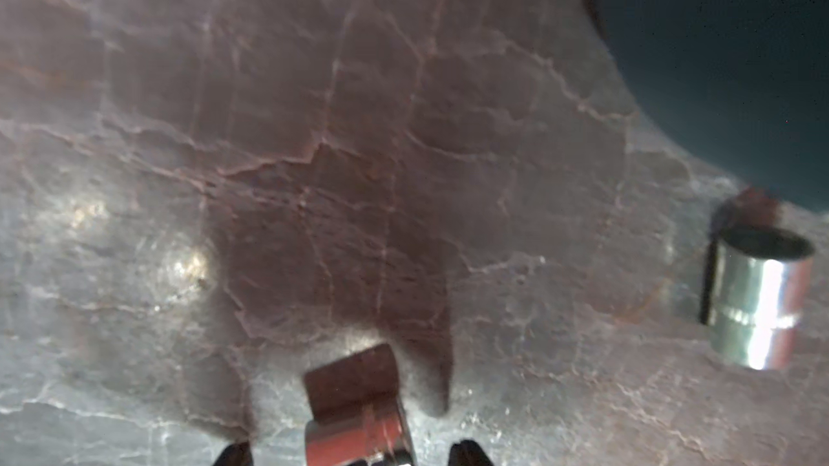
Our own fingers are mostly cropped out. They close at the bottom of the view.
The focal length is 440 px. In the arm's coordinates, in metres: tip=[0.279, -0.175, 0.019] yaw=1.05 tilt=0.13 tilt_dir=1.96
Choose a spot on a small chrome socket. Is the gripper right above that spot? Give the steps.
Small chrome socket: at (359, 440)
Going straight down, the gripper lands at: (350, 464)
Offset right in the picture ≈ 0.001 m
Offset up in the picture ≈ 0.008 m
Picture right, in the arm's axes = (cos(yaw), sin(yaw)) = (cos(1.05), sin(1.05)) = (0.498, 0.867)
Picture up, in the arm's axes = (-sin(yaw), cos(yaw)) = (-0.867, 0.498)
Move = offset right · picture right + offset up · picture up = 0.001 · (0.498, 0.867) + 0.008 · (-0.867, 0.498) = (-0.006, 0.005) m
New position = tip + move = (0.279, -0.175) + (-0.006, 0.005) = (0.273, -0.170) m
Length of the move = √((-0.006)² + 0.005²) = 0.008 m
Lined up (within 0.02 m)? 0.008 < 0.02, so yes
